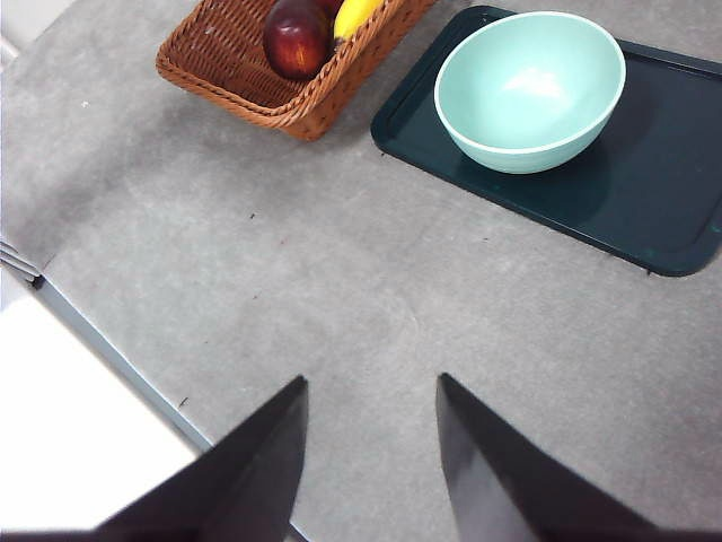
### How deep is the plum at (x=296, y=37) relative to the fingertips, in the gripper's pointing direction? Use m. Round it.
0.36

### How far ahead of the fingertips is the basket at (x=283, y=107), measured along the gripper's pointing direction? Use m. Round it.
0.30

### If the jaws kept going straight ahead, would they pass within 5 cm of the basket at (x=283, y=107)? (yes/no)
no

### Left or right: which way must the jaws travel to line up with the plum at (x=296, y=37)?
left

